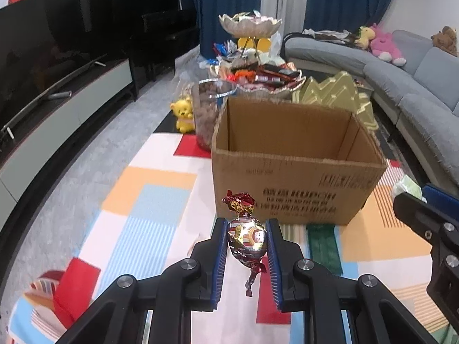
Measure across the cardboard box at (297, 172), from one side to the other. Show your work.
Real span ≈ 20.1 cm
Opposite edges: (294, 223), (302, 104)
Span in pixels = √((302 − 294)² + (223 − 104)²) = 119 px
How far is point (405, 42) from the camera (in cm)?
156.1
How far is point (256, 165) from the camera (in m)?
0.25
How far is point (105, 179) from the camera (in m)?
0.94
